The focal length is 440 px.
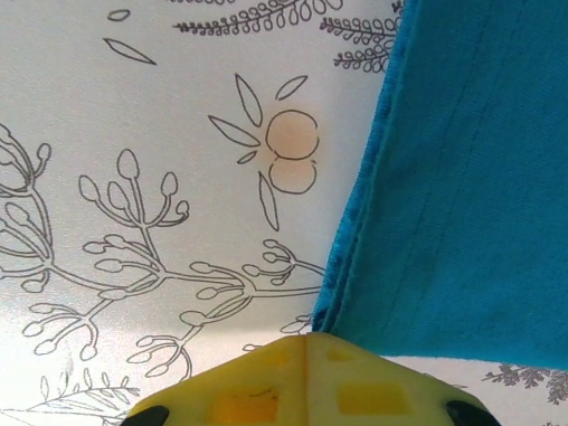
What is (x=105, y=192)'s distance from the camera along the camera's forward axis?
88 millimetres

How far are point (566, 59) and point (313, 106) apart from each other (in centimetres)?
5.1

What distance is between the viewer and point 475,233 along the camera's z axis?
0.312 feet

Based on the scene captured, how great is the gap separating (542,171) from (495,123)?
0.054ft

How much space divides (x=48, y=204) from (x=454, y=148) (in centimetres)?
8.3

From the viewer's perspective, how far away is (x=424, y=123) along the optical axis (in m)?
0.086

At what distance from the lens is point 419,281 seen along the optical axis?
0.098m

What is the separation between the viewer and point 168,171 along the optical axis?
0.285 feet

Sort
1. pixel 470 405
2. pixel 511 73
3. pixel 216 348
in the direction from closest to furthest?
1. pixel 470 405
2. pixel 511 73
3. pixel 216 348

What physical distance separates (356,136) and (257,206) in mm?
25

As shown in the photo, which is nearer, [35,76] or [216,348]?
[35,76]

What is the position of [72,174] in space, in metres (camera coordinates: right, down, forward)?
(-0.041, -0.007, 0.086)

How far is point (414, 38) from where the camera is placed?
79 mm

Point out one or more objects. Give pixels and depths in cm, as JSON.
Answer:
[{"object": "t-shirt", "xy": [519, 152], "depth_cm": 8.9}]

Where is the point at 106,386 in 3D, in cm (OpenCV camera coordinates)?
(-4.3, 4.2, 10.7)

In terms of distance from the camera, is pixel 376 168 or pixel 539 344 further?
pixel 539 344

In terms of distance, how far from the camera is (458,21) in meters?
0.078

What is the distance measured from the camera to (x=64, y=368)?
0.104 m
